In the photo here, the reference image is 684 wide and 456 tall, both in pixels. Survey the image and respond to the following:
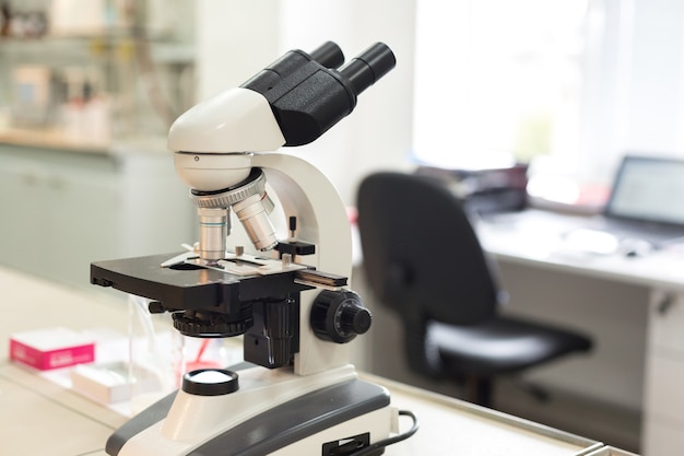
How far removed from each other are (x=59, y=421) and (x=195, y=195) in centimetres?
41

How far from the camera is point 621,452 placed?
4.00 feet

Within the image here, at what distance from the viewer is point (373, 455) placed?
1.16m

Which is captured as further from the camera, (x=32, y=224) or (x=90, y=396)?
(x=32, y=224)

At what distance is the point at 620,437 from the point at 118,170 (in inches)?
81.4

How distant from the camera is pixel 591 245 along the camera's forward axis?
2693 mm

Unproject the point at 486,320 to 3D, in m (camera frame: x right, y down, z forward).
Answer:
(0.40, 0.26, 2.65)

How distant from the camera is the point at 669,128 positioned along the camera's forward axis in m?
3.09

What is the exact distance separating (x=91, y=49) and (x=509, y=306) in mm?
2400

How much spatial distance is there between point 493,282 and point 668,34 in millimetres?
1156

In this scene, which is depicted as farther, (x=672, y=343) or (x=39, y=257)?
(x=39, y=257)

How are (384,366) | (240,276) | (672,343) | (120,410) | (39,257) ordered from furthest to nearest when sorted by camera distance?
(39,257)
(384,366)
(672,343)
(120,410)
(240,276)

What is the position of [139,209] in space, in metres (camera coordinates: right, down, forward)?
(-0.79, -0.07, 3.74)

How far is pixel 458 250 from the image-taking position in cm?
247

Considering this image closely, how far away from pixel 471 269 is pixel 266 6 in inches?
50.4

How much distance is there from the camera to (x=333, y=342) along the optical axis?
1171mm

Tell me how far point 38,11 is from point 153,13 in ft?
3.32

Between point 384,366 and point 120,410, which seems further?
point 384,366

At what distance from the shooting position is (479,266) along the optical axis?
245cm

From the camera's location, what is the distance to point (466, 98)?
368 centimetres

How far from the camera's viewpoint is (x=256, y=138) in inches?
41.0

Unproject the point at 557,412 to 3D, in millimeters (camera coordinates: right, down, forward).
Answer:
(732, 626, 3266)

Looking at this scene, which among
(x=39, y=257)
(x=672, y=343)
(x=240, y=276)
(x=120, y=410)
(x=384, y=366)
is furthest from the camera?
(x=39, y=257)
